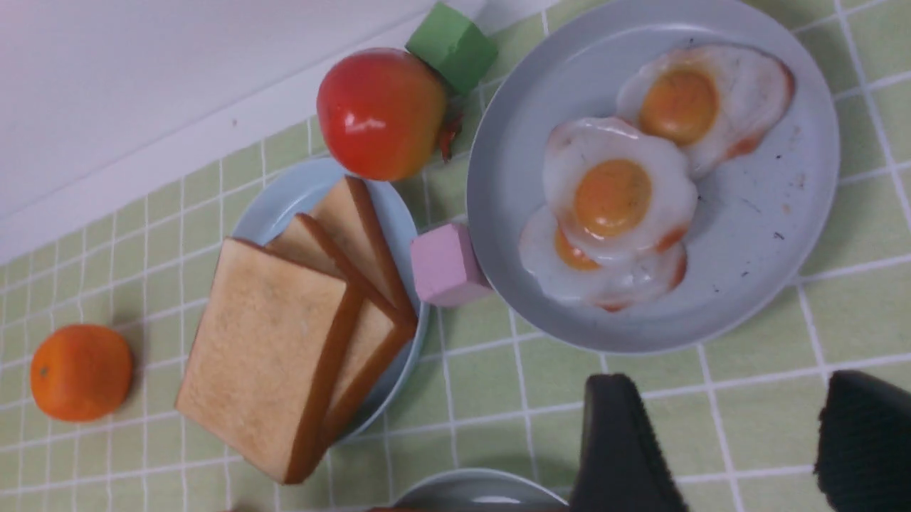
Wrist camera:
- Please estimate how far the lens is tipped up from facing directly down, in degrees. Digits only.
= 35
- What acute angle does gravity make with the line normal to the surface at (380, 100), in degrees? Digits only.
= 40
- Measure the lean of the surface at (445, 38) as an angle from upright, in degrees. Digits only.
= 85
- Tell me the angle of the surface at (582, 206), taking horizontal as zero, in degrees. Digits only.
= 13
